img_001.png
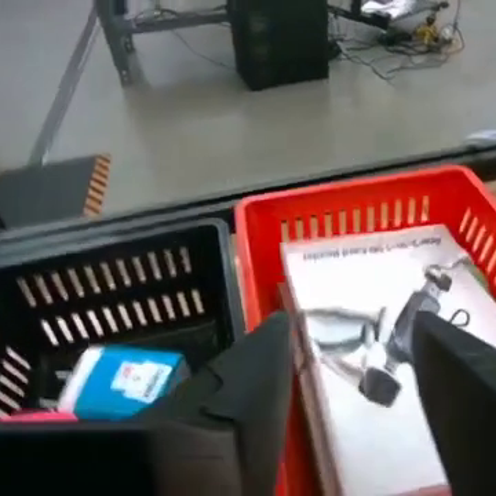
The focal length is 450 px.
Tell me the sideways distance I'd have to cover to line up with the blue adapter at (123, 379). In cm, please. 8.2 cm to the left
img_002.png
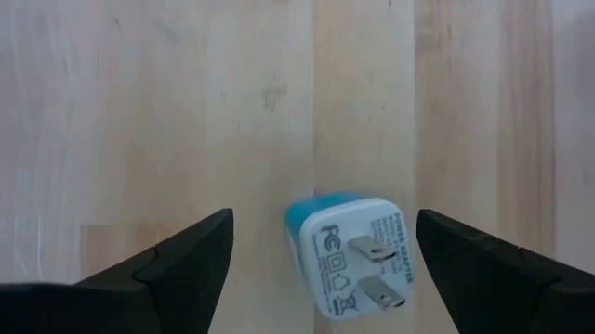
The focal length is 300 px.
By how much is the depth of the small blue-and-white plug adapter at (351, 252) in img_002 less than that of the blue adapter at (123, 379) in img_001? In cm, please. 7.1 cm
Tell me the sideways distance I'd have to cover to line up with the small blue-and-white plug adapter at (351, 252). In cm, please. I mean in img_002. 0.7 cm to the right
